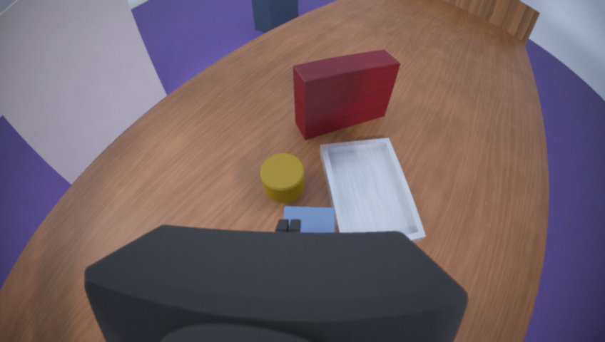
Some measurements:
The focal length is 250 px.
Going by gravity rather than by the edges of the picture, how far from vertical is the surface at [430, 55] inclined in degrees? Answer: 90
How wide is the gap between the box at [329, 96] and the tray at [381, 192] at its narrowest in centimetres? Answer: 2.0
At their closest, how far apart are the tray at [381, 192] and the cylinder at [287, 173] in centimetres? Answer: 2.0
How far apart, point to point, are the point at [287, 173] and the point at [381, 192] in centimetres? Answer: 8.6
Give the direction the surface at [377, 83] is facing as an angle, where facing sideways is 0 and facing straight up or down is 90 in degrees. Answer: 0
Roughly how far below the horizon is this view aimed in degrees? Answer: 57
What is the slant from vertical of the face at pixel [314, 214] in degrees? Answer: 90
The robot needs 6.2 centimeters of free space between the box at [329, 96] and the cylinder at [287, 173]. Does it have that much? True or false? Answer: False.
